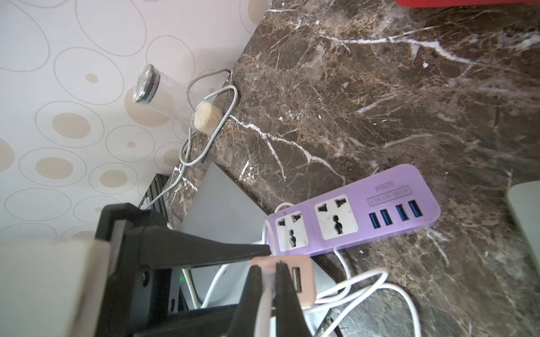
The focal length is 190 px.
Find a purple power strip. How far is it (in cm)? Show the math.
Location: (387, 205)
Endpoints: (274, 234), (430, 191)
Size in pixels = sqrt((430 - 274)**2 + (234 - 191)**2) = 162 px
True size ~ 14.8 cm
Depth = focal length * true size / size in pixels = 190 * 14.8 / 162 = 17.4 cm
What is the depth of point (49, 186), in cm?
45.9
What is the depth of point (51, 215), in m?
0.496
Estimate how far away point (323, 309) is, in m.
0.192
